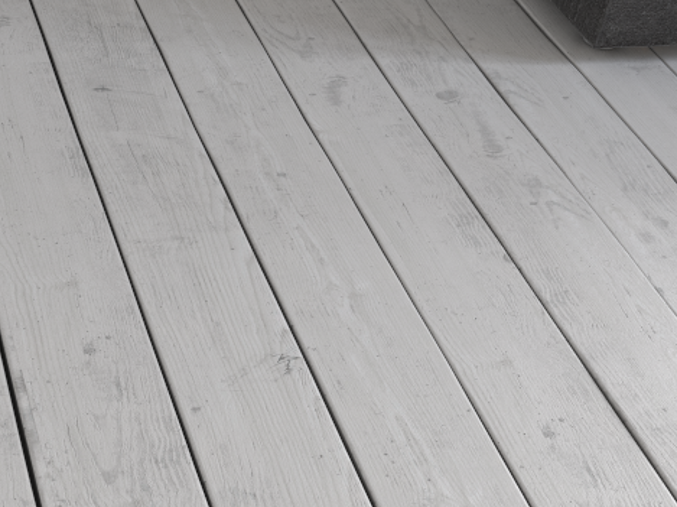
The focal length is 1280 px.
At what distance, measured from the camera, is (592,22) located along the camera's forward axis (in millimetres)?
2190

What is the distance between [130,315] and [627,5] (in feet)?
3.50

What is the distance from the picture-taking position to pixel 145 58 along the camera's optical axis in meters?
1.99

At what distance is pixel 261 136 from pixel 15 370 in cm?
61

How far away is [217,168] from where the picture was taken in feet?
5.90

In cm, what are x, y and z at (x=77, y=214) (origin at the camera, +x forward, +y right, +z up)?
(165, -34, 5)

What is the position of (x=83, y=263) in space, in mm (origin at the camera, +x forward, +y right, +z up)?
(1579, -318, -12)

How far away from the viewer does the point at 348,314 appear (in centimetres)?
160

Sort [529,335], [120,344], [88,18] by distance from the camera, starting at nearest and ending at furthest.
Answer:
[120,344]
[529,335]
[88,18]

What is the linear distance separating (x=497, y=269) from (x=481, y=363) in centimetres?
19

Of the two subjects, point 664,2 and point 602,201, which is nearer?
point 602,201

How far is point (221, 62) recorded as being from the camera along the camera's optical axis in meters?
2.02

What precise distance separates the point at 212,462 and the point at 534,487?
36 cm

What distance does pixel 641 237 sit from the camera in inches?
72.7

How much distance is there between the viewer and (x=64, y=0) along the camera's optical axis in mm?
2089

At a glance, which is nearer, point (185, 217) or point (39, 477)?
point (39, 477)

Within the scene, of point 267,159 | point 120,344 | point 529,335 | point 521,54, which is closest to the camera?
point 120,344

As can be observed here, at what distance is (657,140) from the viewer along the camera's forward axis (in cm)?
207

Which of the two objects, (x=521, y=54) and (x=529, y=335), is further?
(x=521, y=54)

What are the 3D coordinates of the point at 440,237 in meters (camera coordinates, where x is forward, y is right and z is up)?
(1.76, 0.14, 0.02)

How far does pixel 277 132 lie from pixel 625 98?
2.01ft

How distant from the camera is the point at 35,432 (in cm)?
134

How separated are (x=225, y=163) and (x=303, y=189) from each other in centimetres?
12
